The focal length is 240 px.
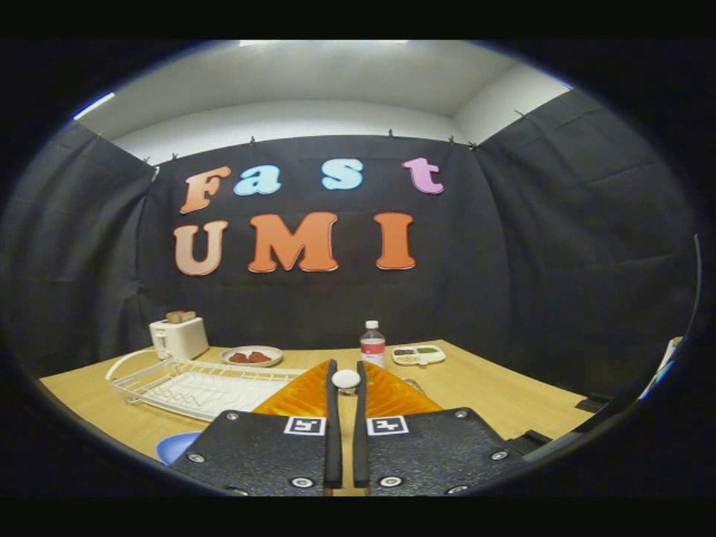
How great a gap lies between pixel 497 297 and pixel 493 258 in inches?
7.75

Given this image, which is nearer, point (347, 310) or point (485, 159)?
point (347, 310)

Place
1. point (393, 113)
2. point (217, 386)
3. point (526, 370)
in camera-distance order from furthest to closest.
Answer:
point (393, 113), point (526, 370), point (217, 386)

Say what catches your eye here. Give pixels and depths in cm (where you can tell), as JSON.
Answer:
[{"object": "clear bottle", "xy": [372, 344]}, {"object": "wooden table", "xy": [490, 396], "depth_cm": 37.3}, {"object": "divided white tray", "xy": [418, 354], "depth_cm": 67.5}, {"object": "orange basket", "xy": [295, 399]}, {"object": "blue plate", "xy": [176, 446]}, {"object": "spoon", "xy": [345, 380]}]

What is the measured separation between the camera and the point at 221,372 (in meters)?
0.527

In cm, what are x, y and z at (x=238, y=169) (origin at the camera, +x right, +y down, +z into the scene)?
(-52.1, -51.4, 91.2)

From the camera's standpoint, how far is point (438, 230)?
957 mm

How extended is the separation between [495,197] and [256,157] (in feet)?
3.676

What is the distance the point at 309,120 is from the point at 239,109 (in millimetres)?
613

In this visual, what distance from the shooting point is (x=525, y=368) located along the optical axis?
0.758 metres

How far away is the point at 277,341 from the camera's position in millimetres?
848

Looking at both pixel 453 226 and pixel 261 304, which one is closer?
pixel 261 304

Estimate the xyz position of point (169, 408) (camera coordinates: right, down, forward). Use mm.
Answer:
(-326, 281, 259)

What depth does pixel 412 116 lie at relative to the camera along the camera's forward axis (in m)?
1.508

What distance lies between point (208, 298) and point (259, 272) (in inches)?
10.02

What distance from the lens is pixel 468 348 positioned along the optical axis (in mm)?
908

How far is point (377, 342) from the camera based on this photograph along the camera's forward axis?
0.546 metres

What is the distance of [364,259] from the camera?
913mm
